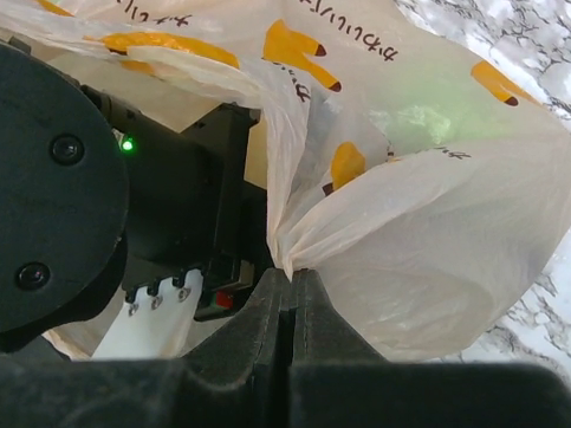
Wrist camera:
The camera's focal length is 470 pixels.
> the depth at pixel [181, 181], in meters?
0.174
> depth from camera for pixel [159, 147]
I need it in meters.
0.169
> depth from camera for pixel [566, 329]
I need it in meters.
0.342
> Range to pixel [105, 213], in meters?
0.103
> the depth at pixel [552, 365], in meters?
0.346
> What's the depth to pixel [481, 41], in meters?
0.339
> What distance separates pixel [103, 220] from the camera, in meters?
0.103
